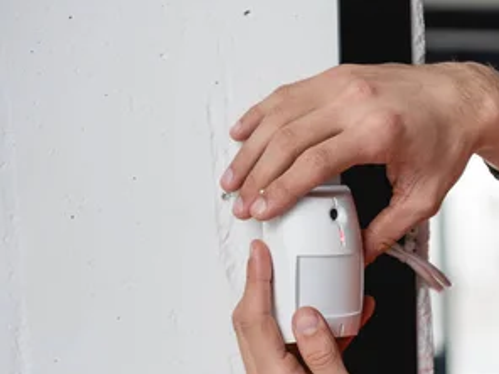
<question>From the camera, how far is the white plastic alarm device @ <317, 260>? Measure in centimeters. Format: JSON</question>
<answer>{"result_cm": 98.4}</answer>
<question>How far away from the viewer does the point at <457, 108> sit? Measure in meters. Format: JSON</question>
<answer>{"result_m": 1.041}</answer>
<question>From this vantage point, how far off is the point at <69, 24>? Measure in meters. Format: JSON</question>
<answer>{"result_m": 1.053}</answer>
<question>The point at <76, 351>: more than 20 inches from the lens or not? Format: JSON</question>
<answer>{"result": true}</answer>
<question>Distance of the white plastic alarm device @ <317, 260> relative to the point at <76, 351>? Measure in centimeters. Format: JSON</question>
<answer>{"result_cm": 18.9}</answer>
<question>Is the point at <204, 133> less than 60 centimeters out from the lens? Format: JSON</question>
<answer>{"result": false}</answer>
